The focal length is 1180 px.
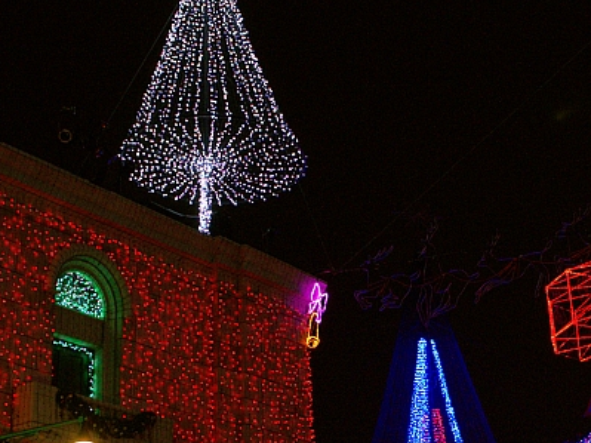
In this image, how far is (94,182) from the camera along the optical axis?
82.9 feet

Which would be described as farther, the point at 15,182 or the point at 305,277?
the point at 305,277

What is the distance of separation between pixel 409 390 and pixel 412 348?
1.27 metres

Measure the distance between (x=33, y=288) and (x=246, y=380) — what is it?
6253mm

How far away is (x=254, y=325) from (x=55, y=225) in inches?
238

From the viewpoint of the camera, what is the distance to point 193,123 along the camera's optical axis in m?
25.2

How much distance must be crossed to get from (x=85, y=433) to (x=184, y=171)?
12807 millimetres

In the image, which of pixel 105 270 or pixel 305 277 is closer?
pixel 105 270

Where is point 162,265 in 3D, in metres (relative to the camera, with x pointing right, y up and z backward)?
(-2.96, -0.99, -26.18)

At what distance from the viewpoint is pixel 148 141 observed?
25565 millimetres

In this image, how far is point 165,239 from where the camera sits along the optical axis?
26.3 meters

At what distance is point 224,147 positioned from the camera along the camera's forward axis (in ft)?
84.1

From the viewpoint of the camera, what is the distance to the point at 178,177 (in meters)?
26.7

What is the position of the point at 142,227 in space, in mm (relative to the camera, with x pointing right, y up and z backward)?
(-3328, -138, -25752)

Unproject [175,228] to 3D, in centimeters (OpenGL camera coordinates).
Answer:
(-269, -17, -2645)

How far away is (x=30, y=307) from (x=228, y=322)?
590cm

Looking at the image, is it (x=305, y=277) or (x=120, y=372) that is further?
(x=305, y=277)

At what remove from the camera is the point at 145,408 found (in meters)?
24.6

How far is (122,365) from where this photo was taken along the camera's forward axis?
2422 cm

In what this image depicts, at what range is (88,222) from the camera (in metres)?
24.8

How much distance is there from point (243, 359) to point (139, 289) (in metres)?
3.37
